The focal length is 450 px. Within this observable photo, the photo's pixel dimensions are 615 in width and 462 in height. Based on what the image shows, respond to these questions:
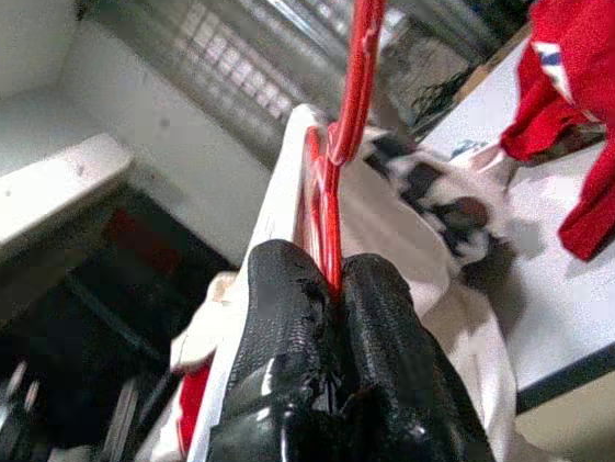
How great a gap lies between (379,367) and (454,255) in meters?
0.29

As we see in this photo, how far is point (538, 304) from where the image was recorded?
287 mm

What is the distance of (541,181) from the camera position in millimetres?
387

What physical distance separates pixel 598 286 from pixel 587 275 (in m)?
0.01

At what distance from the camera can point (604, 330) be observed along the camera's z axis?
9.26 inches

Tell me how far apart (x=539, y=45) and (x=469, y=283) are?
0.21m

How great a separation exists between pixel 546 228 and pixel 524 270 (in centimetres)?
3.8

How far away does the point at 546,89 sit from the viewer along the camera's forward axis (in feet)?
1.42

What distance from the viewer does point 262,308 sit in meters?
0.07

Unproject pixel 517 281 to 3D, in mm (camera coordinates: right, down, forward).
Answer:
(150, 36, 319)

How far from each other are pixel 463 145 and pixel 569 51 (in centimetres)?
34.1

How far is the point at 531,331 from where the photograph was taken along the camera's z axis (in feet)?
0.92

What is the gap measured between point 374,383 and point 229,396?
20mm

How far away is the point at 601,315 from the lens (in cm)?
24.3

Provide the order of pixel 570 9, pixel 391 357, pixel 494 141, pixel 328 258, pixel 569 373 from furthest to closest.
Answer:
pixel 494 141 → pixel 570 9 → pixel 569 373 → pixel 328 258 → pixel 391 357

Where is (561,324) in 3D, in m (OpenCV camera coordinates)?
(0.148, 0.054, 0.262)

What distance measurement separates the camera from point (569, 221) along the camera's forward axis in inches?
11.32

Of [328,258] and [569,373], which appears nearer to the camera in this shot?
[328,258]

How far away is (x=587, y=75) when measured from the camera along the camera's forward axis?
0.30 meters

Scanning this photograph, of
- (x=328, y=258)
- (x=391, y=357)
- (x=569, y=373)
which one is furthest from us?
(x=569, y=373)

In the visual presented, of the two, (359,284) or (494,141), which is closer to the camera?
(359,284)

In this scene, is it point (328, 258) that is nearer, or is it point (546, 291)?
point (328, 258)

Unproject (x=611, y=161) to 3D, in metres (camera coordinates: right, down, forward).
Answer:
(0.181, -0.041, 0.269)
